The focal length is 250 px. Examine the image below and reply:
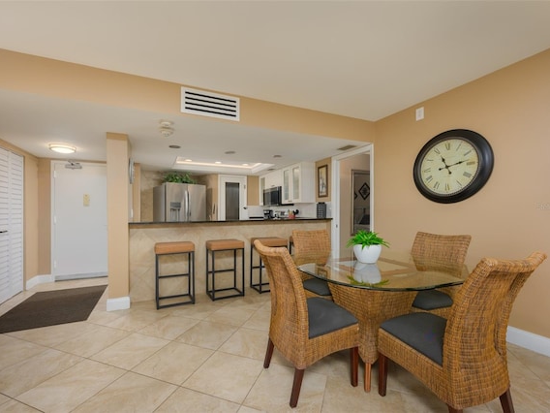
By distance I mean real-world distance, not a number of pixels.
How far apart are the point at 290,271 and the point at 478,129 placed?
2.46 m

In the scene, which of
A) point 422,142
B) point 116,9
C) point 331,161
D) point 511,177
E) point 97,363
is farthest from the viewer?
point 331,161

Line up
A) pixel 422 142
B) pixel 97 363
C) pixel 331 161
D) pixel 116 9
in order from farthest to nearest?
pixel 331 161, pixel 422 142, pixel 97 363, pixel 116 9

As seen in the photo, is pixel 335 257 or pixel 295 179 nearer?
pixel 335 257

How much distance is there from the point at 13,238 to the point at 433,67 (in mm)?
5393

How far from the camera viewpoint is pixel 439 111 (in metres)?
2.90

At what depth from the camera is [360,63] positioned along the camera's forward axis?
224cm

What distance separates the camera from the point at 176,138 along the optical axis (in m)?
3.25

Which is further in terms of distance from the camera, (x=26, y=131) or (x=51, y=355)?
(x=26, y=131)

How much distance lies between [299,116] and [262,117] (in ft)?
1.69

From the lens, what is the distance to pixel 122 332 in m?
2.36

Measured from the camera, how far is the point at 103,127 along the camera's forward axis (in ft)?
8.93

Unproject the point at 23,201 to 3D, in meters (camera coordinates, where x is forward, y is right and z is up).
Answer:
(3.52, -3.73, 0.08)

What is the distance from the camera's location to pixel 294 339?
1497 millimetres

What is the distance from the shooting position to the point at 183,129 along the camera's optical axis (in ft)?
9.52

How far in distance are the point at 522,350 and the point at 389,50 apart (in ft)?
8.89

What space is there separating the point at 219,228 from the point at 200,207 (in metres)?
2.44

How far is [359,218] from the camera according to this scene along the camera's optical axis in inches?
190

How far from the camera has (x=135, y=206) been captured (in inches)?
194

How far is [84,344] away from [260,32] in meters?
2.94

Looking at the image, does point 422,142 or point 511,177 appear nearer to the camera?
point 511,177

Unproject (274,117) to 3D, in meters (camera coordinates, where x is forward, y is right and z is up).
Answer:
(2.98, -0.02, 1.05)

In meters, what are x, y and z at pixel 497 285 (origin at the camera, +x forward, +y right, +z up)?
(1.19, 0.99, -0.35)
